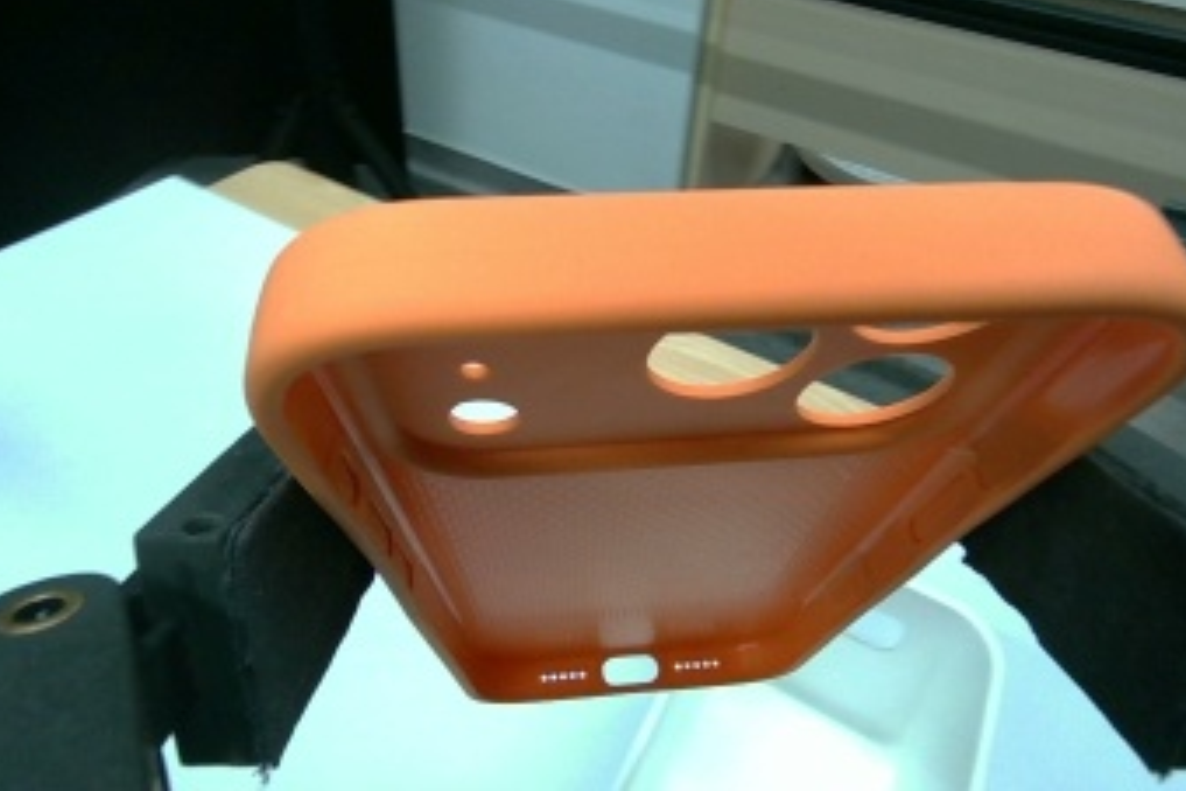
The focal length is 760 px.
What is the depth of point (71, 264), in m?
0.545
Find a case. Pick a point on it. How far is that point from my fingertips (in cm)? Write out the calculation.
Where the fingertips would meet: at (663, 428), depth ≈ 11.2 cm
Case: at (704, 460), depth ≈ 8.0 cm
Forward = object depth - fingertip depth = 8.0 - 11.2 = -3.2 cm
Right of the fingertips ≈ 0.2 cm
Down from the fingertips ≈ 0.1 cm
Total distance = √(forward² + right² + down²) = √((-3.2)² + 0.2² + 0.1²) = 3.2 cm
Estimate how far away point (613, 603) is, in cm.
13.5
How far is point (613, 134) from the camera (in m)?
1.601
